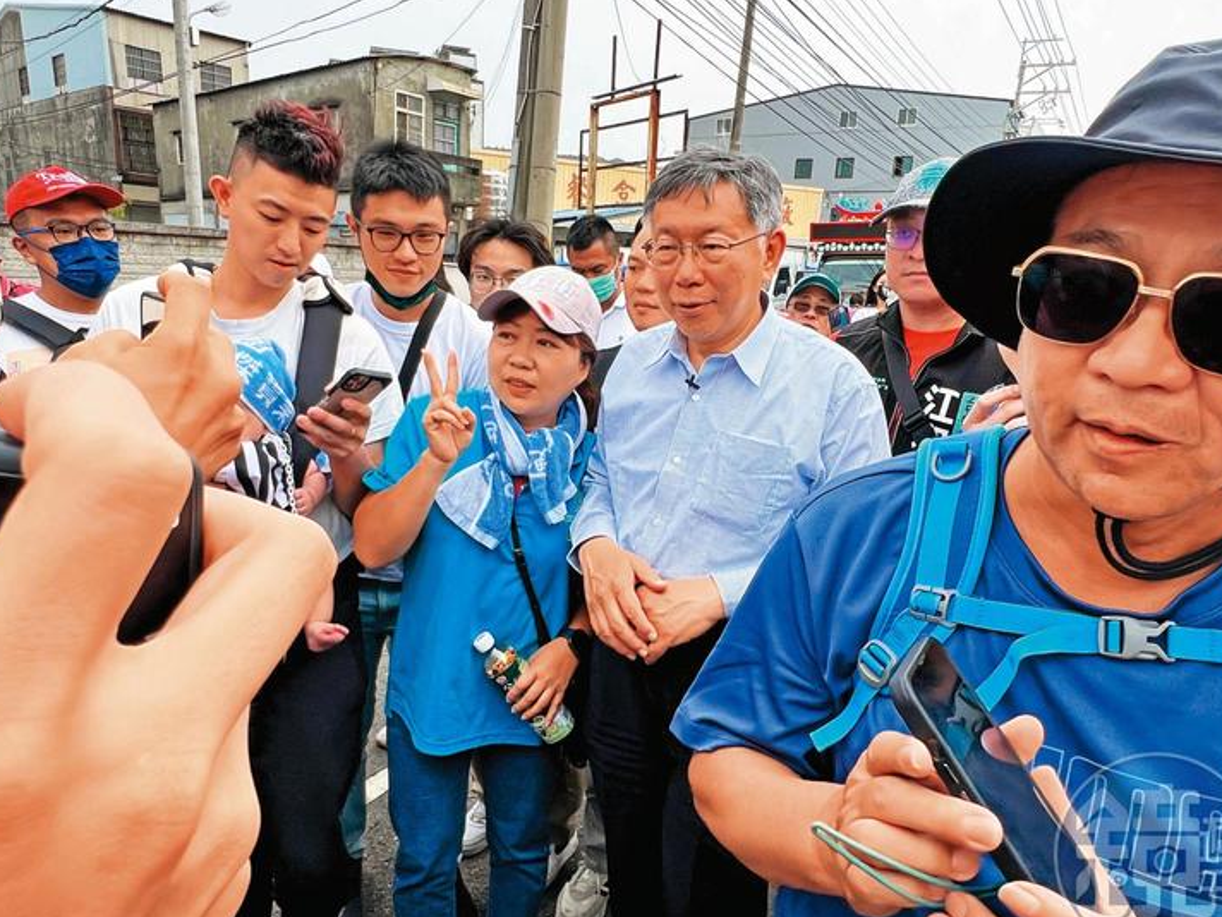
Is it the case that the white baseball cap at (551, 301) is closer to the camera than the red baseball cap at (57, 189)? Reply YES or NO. YES
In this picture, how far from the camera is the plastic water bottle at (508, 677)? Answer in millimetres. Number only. 1237
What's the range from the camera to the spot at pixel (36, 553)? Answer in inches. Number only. 17.3
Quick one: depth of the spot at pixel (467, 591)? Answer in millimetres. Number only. 1243
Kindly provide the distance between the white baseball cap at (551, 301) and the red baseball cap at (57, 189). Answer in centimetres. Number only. 115.0
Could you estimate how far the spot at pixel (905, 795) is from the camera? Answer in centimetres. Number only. 59.0
